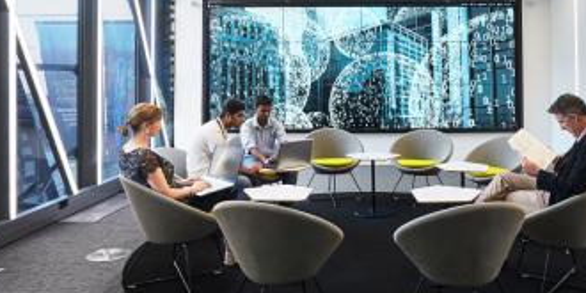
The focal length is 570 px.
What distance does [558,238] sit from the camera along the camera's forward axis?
356cm

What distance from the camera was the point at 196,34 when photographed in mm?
9261

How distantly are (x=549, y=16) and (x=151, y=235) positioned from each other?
7.52m

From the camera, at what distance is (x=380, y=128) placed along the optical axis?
910 centimetres

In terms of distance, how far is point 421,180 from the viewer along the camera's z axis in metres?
8.19

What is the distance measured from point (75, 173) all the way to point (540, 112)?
6.94m

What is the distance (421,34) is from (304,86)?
2.06m

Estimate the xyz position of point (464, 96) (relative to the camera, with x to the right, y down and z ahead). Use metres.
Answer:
(2.77, -0.80, 8.96)

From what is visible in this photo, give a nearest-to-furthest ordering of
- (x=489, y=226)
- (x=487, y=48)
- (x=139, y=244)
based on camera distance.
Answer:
(x=489, y=226)
(x=139, y=244)
(x=487, y=48)

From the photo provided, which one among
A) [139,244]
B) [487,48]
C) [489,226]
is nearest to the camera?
[489,226]

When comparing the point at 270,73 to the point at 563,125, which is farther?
the point at 270,73

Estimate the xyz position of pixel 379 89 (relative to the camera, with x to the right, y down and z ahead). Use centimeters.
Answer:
(140, -92, 907)

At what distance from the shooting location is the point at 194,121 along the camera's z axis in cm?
937

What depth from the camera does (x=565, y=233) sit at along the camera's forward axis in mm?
3534

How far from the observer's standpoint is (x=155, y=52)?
8882 millimetres

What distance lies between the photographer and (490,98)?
895 cm

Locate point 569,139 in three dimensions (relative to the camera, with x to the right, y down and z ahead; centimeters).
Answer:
(417, -11, 829)

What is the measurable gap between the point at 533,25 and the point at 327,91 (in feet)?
11.5

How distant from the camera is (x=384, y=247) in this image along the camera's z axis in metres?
4.94

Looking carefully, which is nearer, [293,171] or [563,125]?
[563,125]

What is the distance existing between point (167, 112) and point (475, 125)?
4963 mm

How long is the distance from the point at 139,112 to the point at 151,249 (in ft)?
5.01

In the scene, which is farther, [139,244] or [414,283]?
[139,244]
